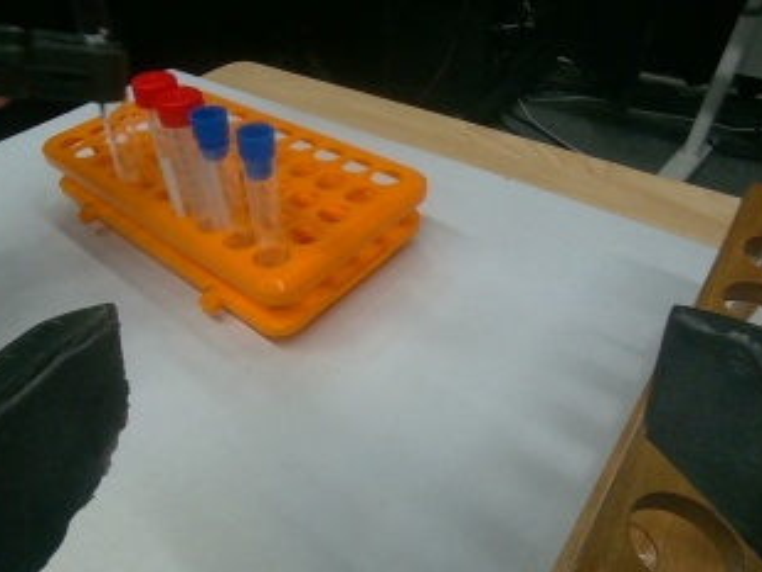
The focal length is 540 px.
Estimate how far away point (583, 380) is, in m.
0.25
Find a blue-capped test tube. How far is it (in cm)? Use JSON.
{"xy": [255, 134], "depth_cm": 21.8}
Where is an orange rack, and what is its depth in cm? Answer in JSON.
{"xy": [351, 191], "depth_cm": 29.7}
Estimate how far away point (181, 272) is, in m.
0.30
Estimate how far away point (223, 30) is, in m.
1.42
